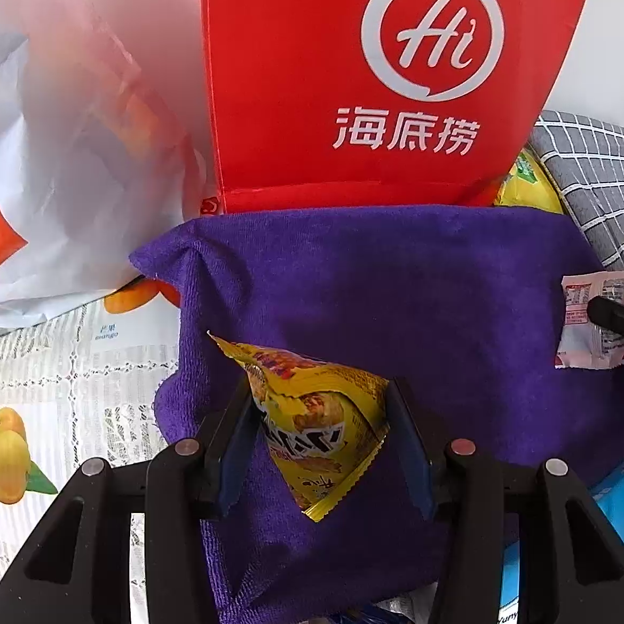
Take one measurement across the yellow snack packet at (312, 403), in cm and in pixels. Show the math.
Physical size ≈ 4.1 cm
Edge pixels: (264, 428), (372, 374)
Size in pixels = √((372 − 264)² + (428 − 374)²) = 121 px
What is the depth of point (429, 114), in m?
0.16
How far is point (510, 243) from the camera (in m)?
0.24
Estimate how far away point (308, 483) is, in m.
0.11
